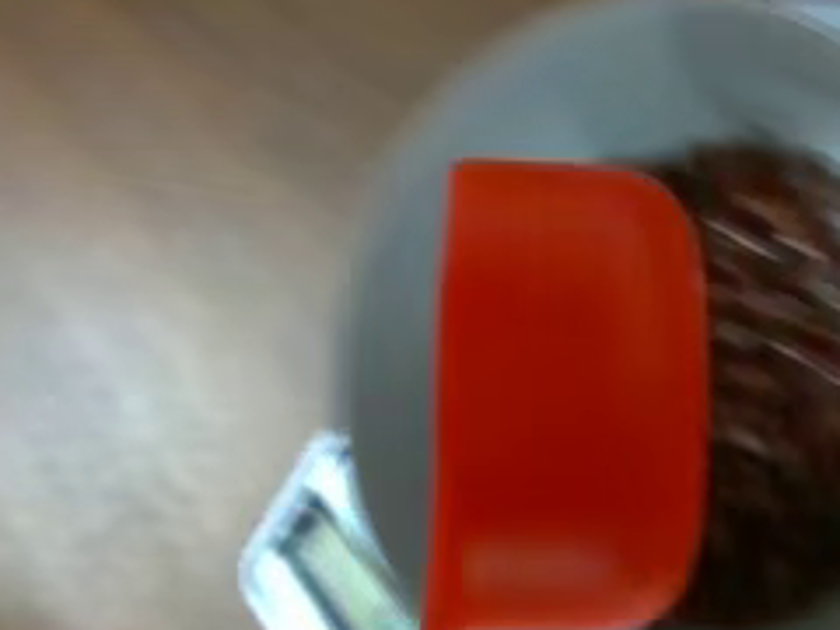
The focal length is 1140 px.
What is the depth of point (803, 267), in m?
0.211
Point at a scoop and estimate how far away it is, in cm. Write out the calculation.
Pixel: (575, 330)
Endpoints: (434, 441), (706, 456)
Size in pixels = √((706 - 434)² + (456 - 441)²) = 272 px
True size ≈ 2.6 cm
Distance = focal length × true size / size in pixels = 1140 × 2.6 / 272 = 10.9 cm
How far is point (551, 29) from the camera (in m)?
0.198
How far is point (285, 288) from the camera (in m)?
0.349
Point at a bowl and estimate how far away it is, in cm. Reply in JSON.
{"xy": [652, 71], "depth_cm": 20.5}
